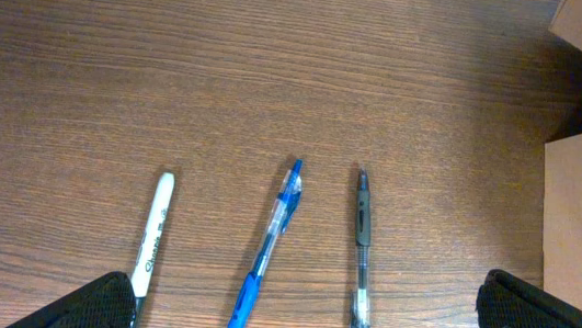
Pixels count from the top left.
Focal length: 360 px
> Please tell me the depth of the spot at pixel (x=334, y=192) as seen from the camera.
approx. 27.1cm
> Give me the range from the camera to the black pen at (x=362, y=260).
approx. 26.0cm
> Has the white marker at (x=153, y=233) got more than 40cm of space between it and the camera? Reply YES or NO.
NO
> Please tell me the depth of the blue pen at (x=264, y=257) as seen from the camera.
approx. 25.5cm
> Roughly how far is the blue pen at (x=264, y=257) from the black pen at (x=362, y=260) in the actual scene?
approx. 7.2cm
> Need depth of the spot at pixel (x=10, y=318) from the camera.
approx. 25.2cm
